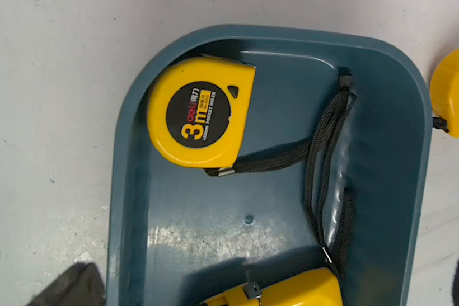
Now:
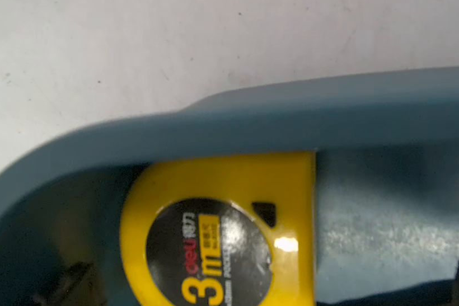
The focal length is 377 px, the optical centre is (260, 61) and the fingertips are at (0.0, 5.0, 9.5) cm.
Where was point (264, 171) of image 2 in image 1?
[236, 71]
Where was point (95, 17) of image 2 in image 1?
out of view
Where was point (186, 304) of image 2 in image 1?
[181, 138]
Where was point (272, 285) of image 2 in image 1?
[228, 128]
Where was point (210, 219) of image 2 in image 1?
[206, 92]
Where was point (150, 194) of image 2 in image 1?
[177, 77]
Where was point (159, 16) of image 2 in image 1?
out of view
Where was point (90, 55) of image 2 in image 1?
[112, 1]
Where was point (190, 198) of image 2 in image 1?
[198, 81]
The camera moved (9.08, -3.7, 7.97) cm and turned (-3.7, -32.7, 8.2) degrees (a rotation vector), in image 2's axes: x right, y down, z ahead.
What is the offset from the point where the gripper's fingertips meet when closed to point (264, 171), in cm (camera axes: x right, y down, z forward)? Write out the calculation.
Same point in image 1: (236, 71)
Lens distortion: small
With the camera's turn undone = (236, 71) rotated by (3.7, 32.7, -8.2) degrees = (469, 32)
Disparity in x = 469 - 264 = 205 px
Pixels from centre = 469 - 260 = 209 px
Depth = (focal length × move right - pixels from centre × move ahead) / disparity = (377 × 9.08 - 209 × 7.97) / 205 = (3423.16 - 1665.73) / 205 = 1757.43 / 205 = 8.6 cm
Right of the camera ≈ 0.1 cm
Down from the camera ≈ 2.3 cm
Offset = (right, down, depth) - fingertips = (0.1, 2.3, 8.6) - (0.0, 5.0, 9.5) = (0.1, -2.7, -0.9) cm
Would the fingertips close on that exact spot? no
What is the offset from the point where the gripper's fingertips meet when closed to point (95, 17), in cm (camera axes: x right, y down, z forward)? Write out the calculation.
Same point in image 1: out of view, so can't triangulate
Depth by eye ≈ 11.9 cm
Right of the camera = (x - centre x) × depth / focal length = (95 - 260) × 11.9 / 377 = -5.2 cm
Down from the camera = (y - centre y) × depth / focal length = (17 - 61) × 11.9 / 377 = -1.4 cm
Offset = (right, down, depth) - fingertips = (-5.2, -1.4, 11.9) - (0.0, 5.0, 9.5) = (-5.2, -6.4, 2.4) cm
Would the fingertips close on that exact spot? no
